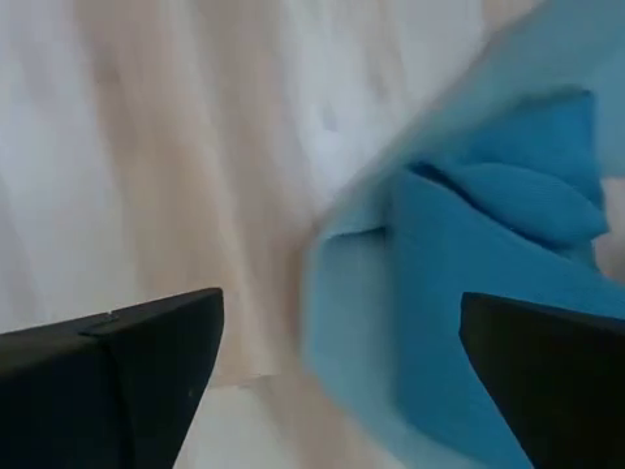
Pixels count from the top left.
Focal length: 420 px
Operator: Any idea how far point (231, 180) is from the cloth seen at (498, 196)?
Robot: 10.7 centimetres.
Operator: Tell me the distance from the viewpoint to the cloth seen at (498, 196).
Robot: 16.3 centimetres.
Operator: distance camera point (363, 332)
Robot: 17.2 centimetres.
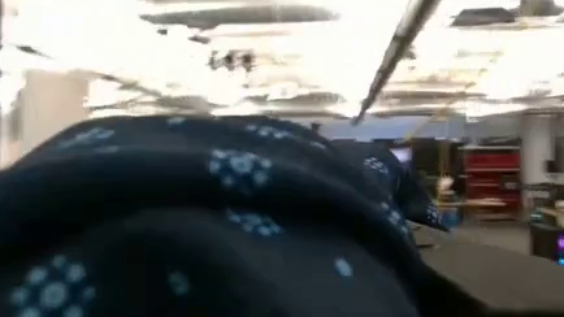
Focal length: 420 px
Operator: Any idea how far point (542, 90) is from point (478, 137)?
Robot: 93.3 centimetres.
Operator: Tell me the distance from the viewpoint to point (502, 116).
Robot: 520.3 centimetres.
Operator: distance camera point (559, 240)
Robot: 439.6 centimetres.
